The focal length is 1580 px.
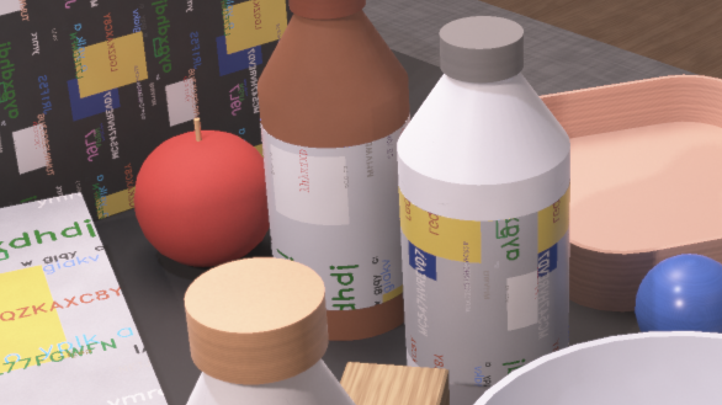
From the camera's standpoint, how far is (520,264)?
22.50 inches

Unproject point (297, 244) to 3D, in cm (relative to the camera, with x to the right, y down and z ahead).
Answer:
(-2.6, 1.7, 63.9)

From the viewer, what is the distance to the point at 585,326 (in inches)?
25.75

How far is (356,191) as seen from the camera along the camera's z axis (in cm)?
62.2

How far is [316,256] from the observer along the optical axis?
63.7cm

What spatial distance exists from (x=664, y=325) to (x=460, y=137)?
12.0cm

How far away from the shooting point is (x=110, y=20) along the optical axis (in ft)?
2.353

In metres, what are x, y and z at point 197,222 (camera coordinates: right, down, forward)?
(-0.070, 0.008, 0.679)

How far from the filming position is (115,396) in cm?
57.1

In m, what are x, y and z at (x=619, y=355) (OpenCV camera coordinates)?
(0.089, 0.053, 0.544)

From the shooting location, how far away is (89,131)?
2.406 feet

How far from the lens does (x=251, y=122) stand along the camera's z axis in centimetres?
78.3

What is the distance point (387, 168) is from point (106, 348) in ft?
0.424

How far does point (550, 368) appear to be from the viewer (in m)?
0.535
